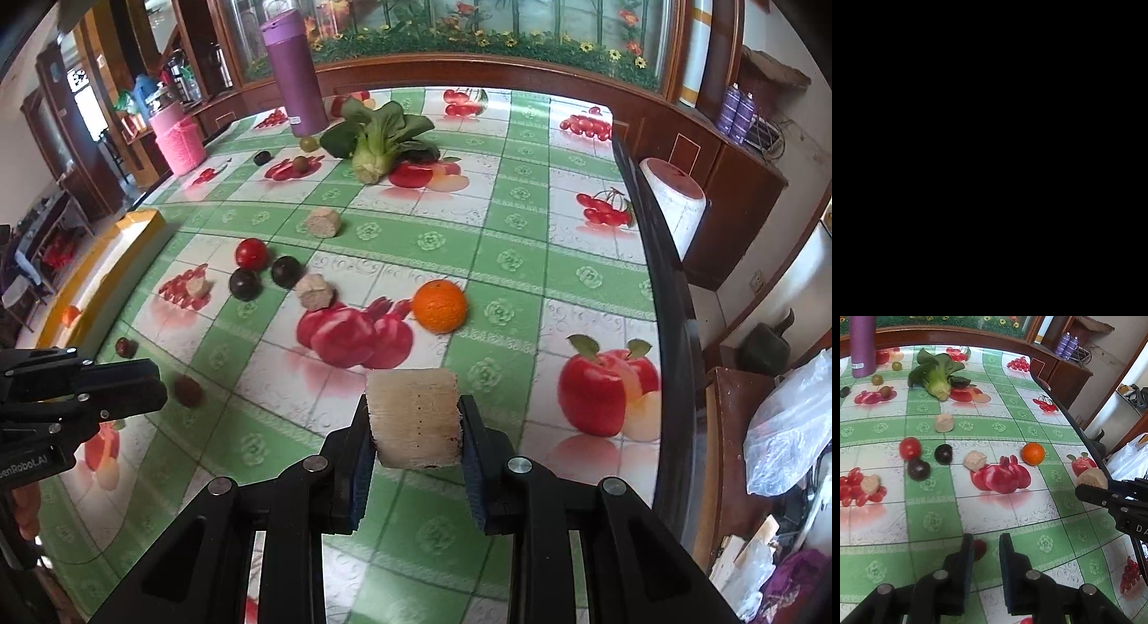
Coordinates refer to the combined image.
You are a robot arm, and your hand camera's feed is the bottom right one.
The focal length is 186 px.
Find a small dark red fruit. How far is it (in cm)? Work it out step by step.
Pixel: (980, 549)
Edge pixels: (980, 539), (980, 559)
Apparent size = 559 - 539 = 20 px
Actual size: about 2.2 cm
Distance = focal length * actual size / apparent size = 186 * 2.2 / 20 = 20.5 cm
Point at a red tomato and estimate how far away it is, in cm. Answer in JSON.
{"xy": [910, 448], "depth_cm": 20.0}
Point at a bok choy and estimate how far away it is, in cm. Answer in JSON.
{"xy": [937, 376], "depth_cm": 28.1}
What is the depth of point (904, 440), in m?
0.201
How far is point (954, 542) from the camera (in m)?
0.187
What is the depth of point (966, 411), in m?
0.305
